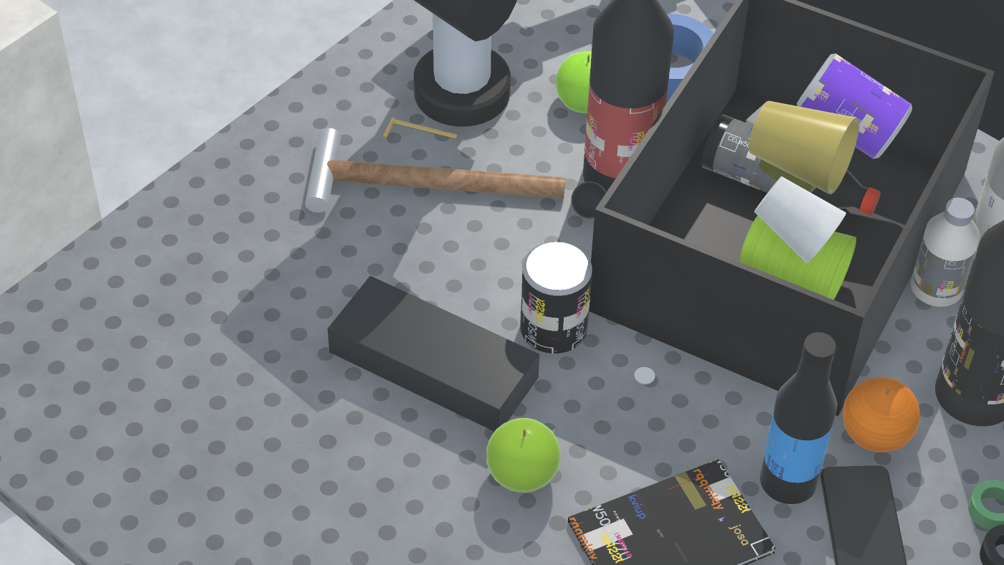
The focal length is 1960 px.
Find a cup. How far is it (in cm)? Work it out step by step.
Pixel: (805, 143)
Edges: (791, 174), (813, 109)
Apparent span = sqrt((813 - 791)^2 + (174 - 109)^2) = 69 px
Real span: about 7.3 cm
Distance from the camera = focal length * real span / apparent span = 1960 * 7.3 / 69 = 207.4 cm
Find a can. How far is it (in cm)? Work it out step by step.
Pixel: (858, 102)
Edges: (813, 79), (896, 134)
Apparent span = sqrt((896 - 813)^2 + (134 - 79)^2) = 100 px
Real span: about 11.0 cm
Distance from the camera = focal length * real span / apparent span = 1960 * 11.0 / 100 = 215.6 cm
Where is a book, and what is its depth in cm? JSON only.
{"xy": [675, 524], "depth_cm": 199.7}
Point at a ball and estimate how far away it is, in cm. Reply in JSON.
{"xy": [586, 198], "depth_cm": 223.8}
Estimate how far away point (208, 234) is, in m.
2.25
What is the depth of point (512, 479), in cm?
198.8
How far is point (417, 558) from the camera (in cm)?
197.7
